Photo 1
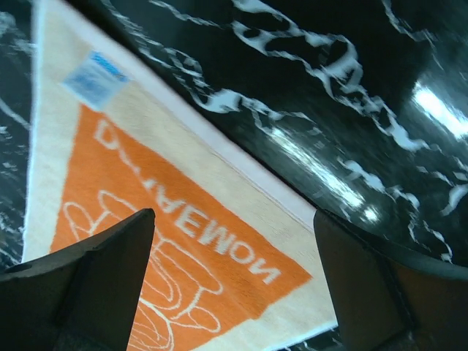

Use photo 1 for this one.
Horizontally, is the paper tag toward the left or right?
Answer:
left
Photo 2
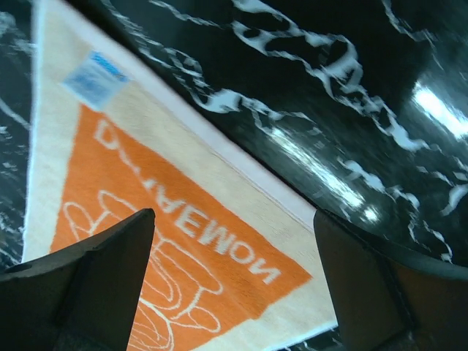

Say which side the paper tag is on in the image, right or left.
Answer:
left
